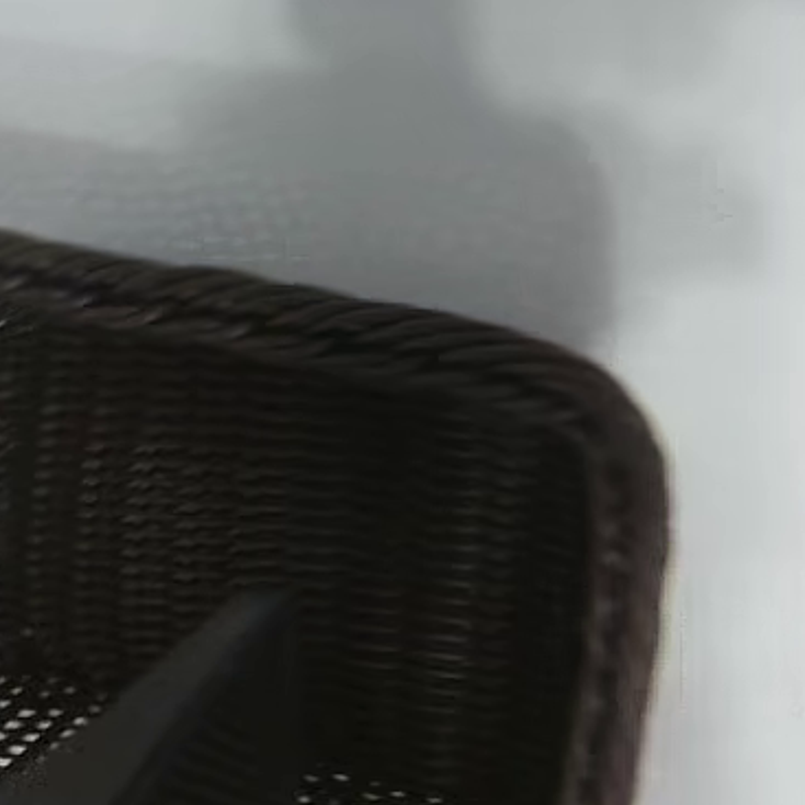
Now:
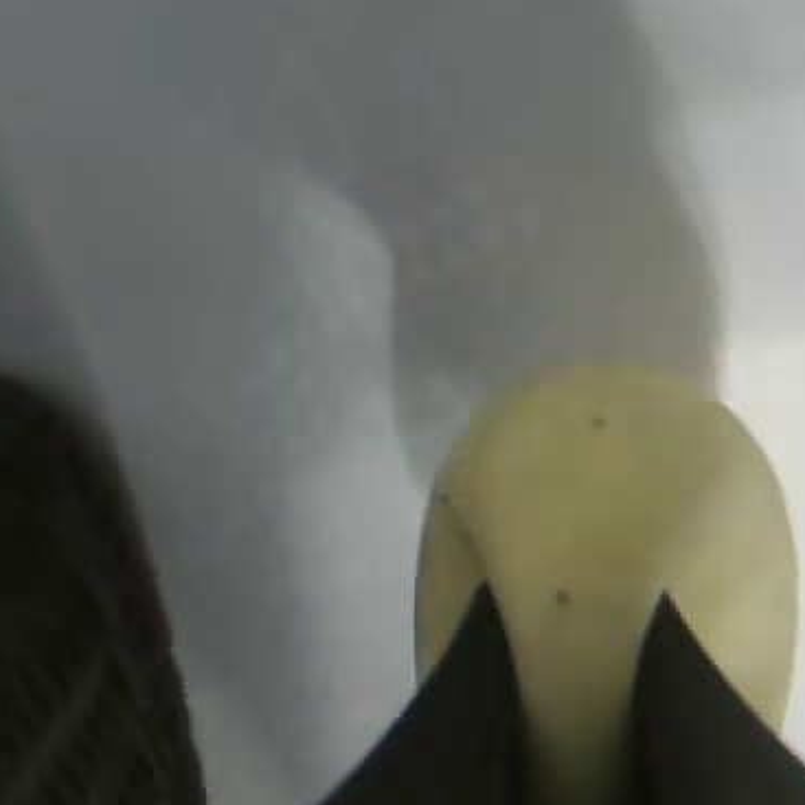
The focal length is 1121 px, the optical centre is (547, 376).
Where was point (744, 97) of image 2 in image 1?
out of view
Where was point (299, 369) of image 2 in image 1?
[773, 412]
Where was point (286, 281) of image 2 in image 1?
[780, 355]
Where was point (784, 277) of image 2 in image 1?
out of view
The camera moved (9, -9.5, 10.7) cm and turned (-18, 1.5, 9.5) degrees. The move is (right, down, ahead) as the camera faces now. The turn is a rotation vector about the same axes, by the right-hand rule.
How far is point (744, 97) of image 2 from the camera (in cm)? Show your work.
In image 1: out of view, so can't triangulate
Depth by eye ≈ 15.8 cm
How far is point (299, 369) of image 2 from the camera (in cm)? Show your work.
In image 1: (773, 412)
Lens distortion: small
With the camera's turn undone = (773, 412) rotated by (18, -1.5, -9.5) degrees = (725, 16)
Disparity in x = 725 − 299 = 426 px
Pixels from centre = 725 − 547 = 178 px
Depth = (focal length × move right − pixels from centre × move ahead) ÷ disparity = (1121 × 9 − 178 × 10.7) ÷ 426 = (10089 − 1904.6) ÷ 426 = 8184.4 ÷ 426 = 19.2 cm
